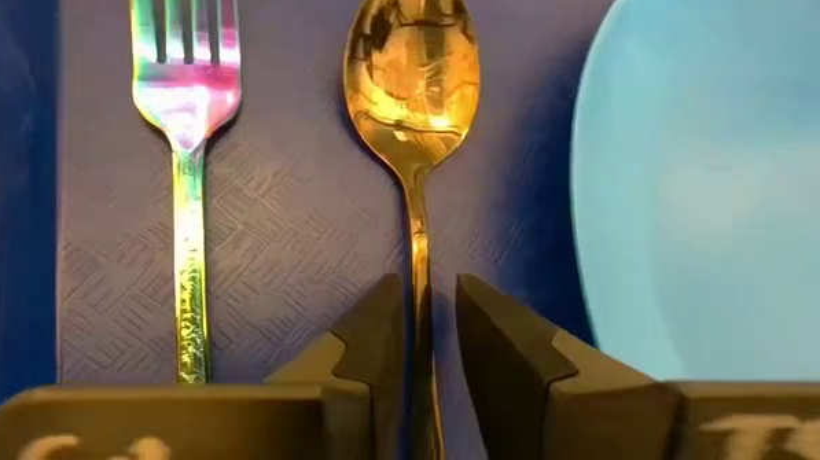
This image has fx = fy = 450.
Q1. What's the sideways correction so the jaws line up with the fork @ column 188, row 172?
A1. Just about 5.5 centimeters to the left.

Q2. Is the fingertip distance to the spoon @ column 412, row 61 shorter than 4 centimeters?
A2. No.

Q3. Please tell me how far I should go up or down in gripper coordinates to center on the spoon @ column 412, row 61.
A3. It's 5.4 centimeters up.

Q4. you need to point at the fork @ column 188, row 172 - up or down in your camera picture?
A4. Up.

